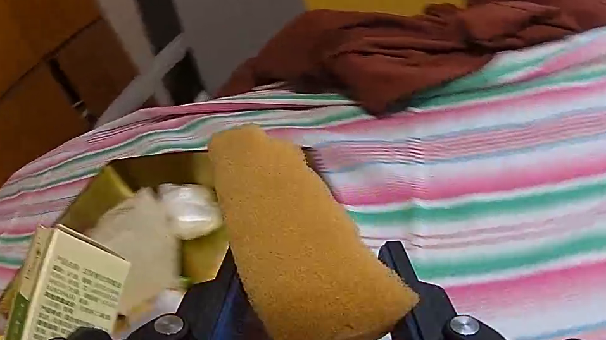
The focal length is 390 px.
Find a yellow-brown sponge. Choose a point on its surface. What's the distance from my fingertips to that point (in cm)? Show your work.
Where the fingertips would meet: pixel (317, 254), depth ≈ 12.9 cm
Yellow-brown sponge: pixel (321, 294), depth ≈ 7.9 cm
Ahead = object depth - fingertip depth = 7.9 - 12.9 = -5.0 cm
Right of the fingertips ≈ 0.1 cm
Down from the fingertips ≈ -0.5 cm
Distance = √(ahead² + right² + down²) = √((-5.0)² + 0.1² + (-0.5)²) = 5.0 cm
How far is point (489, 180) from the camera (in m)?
0.253
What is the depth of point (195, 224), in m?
0.291
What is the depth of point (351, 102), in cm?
39.0
